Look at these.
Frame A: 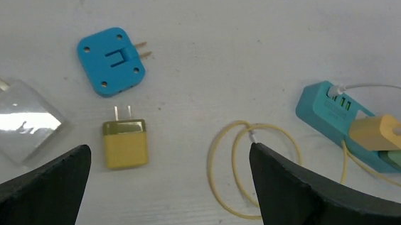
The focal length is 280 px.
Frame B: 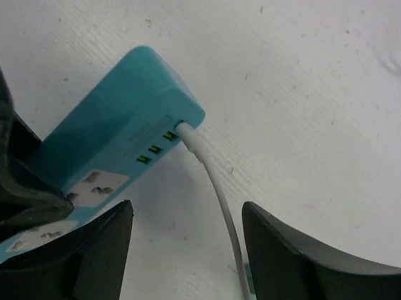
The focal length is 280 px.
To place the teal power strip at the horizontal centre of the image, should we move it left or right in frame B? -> right
